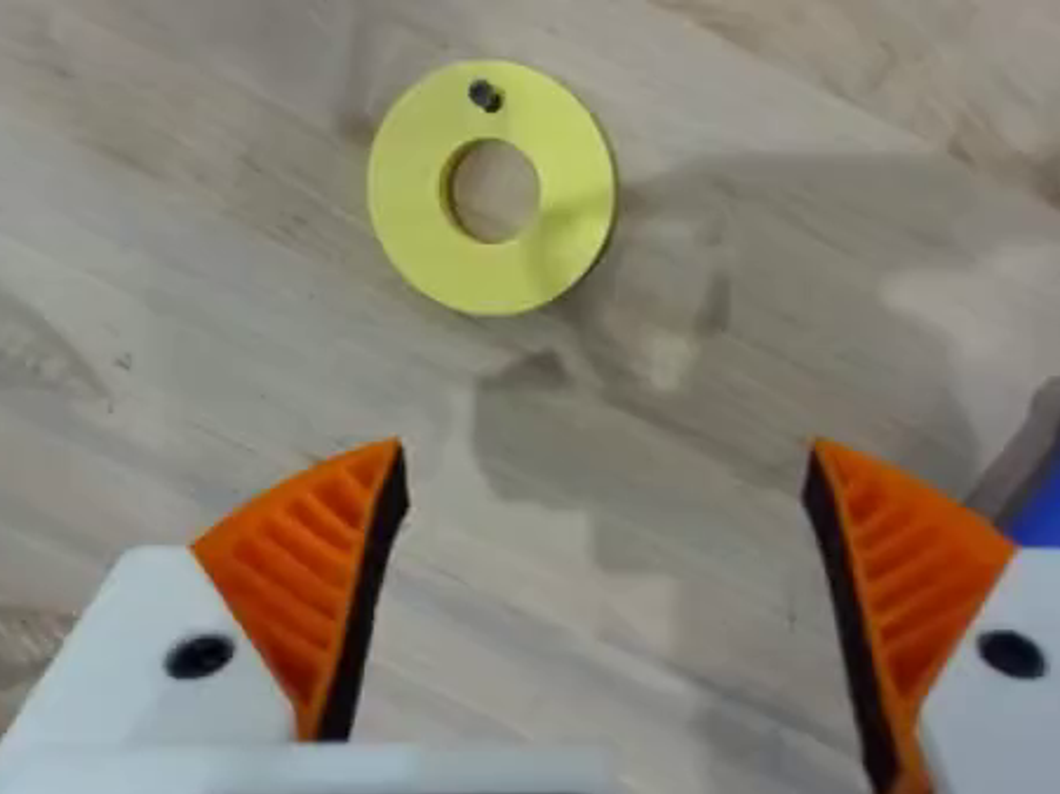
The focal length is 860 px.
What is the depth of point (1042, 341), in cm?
32.1
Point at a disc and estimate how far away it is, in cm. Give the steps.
Position in the image: (494, 189)
Edge pixels: (492, 62), (492, 313)
Size in the image = 313 - 62 = 251 px
True size: about 8.7 cm
Distance = focal length * true size / size in the image = 860 * 8.7 / 251 = 29.8 cm
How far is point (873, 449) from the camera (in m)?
0.335
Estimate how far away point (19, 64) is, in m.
0.324
